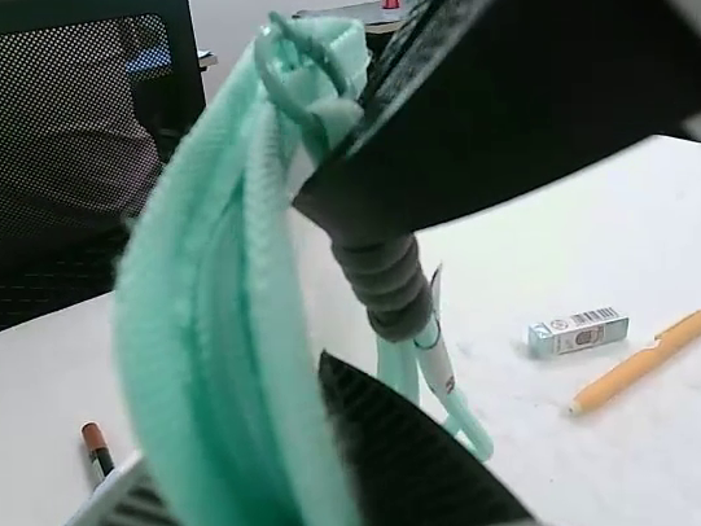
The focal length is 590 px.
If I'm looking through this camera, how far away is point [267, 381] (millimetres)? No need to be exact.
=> ~118 millimeters.
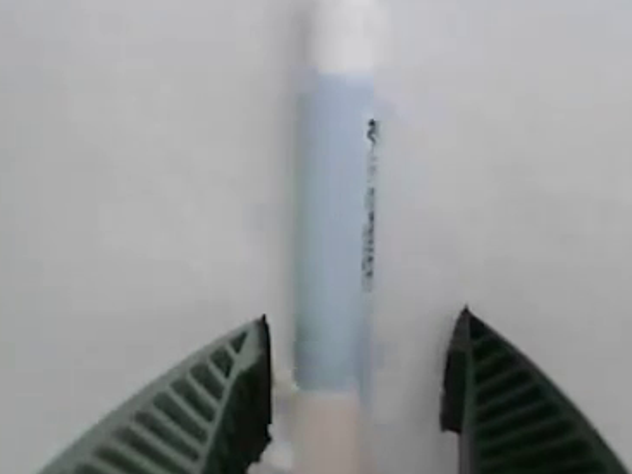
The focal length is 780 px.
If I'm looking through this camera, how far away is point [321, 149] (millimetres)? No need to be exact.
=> ~143 millimeters.
